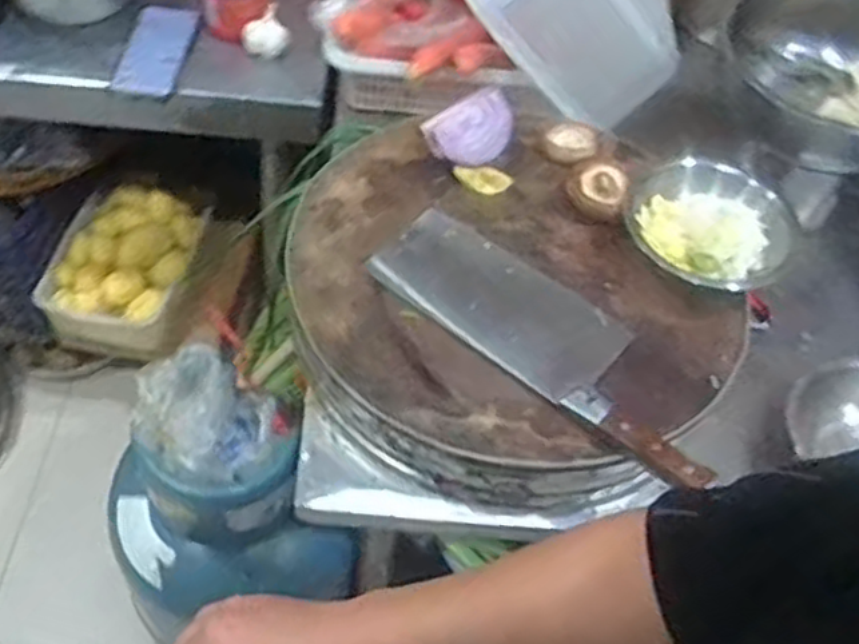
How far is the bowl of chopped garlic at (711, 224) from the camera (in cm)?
84.3
